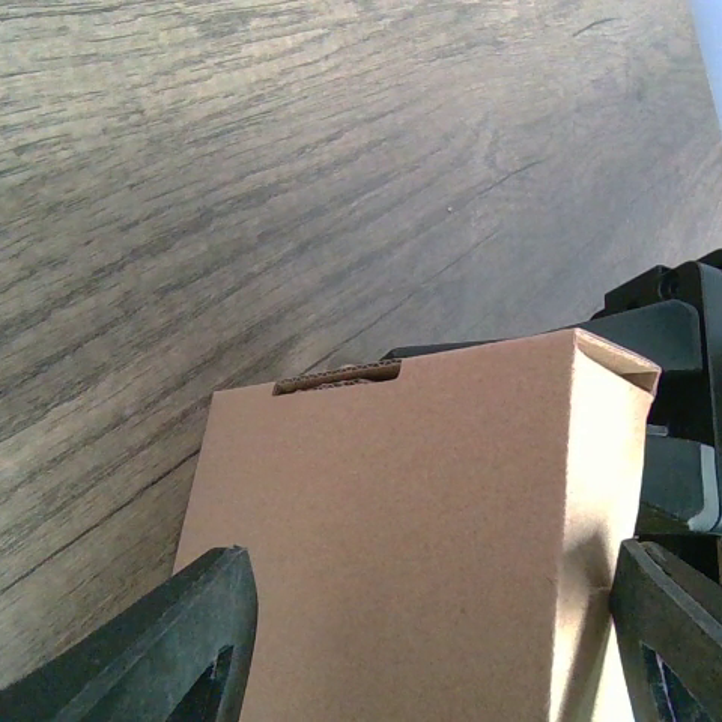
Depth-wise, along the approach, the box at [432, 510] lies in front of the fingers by 1.1 cm.
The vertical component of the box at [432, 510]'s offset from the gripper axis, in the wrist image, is 0.5 cm up.
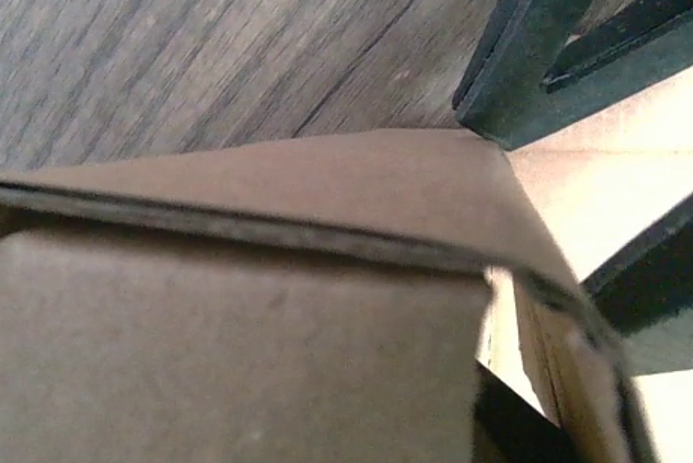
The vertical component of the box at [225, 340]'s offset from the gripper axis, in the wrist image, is 3.8 cm up.
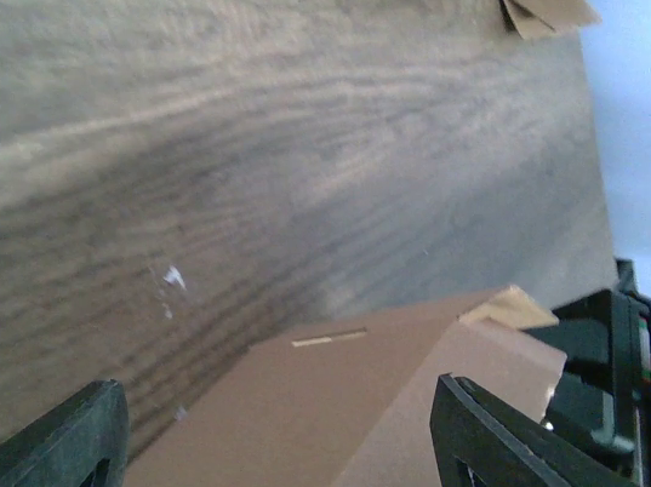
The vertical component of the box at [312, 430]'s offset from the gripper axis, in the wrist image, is 3.4 cm down.
